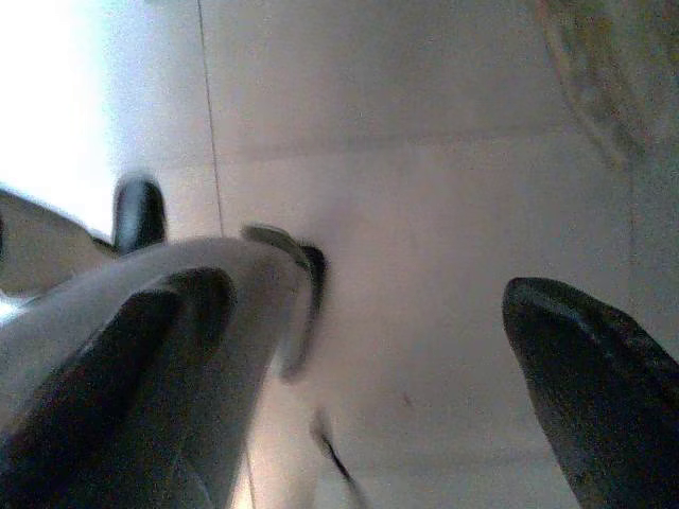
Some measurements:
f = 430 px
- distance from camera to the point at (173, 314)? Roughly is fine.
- about 8 cm
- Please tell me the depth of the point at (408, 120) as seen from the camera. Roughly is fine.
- about 56 cm
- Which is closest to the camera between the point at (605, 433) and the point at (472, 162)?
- the point at (605, 433)
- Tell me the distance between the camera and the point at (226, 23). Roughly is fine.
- about 56 cm
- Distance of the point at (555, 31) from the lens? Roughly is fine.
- about 55 cm
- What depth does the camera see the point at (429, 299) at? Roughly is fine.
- about 60 cm
